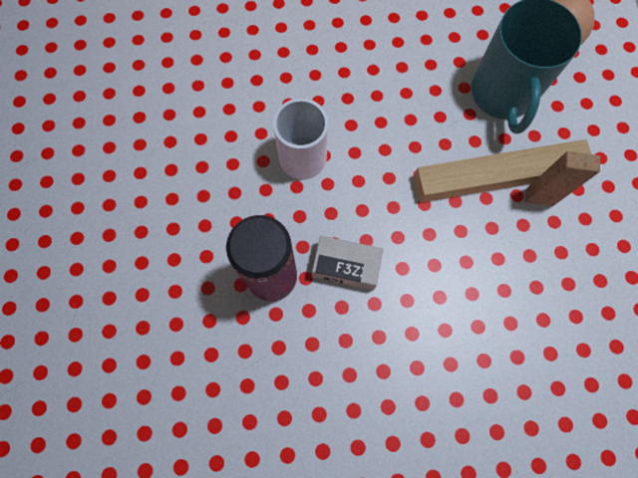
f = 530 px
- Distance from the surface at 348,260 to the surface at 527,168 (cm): 21.6
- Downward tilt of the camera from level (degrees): 75
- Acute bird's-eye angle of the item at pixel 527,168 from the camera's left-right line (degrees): 10
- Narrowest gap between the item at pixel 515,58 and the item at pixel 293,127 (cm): 18.1
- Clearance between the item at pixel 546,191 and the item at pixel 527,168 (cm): 0.5
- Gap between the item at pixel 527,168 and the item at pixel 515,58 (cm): 1.8
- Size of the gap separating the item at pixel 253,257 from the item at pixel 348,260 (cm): 1.5
